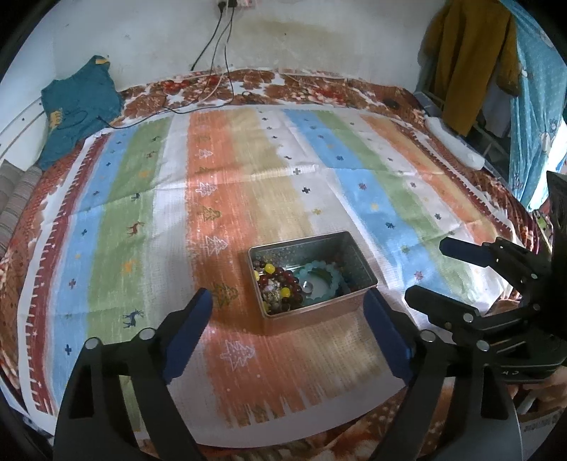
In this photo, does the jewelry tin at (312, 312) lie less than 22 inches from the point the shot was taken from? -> Yep
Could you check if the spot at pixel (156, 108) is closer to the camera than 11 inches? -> Nope
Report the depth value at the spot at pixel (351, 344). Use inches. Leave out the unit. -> 9.7
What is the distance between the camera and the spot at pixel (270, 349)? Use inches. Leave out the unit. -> 9.3
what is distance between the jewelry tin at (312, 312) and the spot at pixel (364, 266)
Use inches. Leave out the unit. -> 3.6
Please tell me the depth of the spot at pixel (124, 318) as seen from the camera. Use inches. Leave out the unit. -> 8.6
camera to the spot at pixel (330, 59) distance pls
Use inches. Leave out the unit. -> 33.8
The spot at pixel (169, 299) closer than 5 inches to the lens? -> Nope
